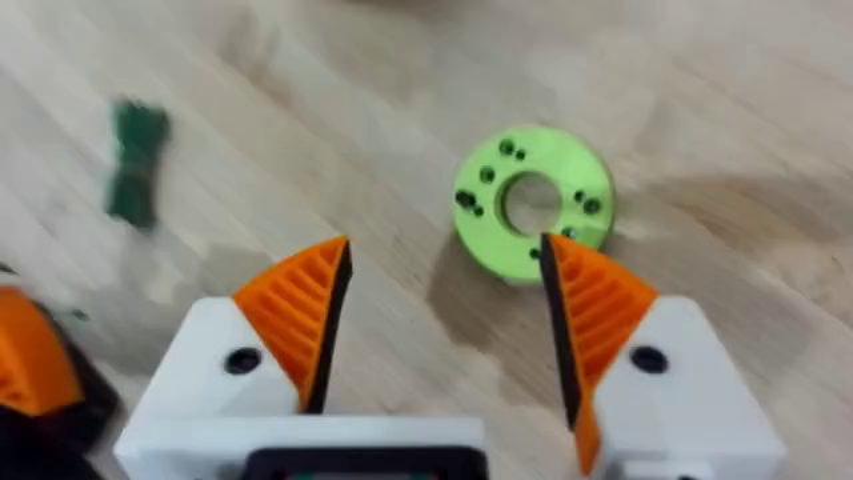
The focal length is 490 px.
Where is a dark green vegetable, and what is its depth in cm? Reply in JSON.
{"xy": [137, 175], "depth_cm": 38.2}
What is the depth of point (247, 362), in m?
0.135
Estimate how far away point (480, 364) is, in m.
0.304
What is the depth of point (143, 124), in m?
0.377
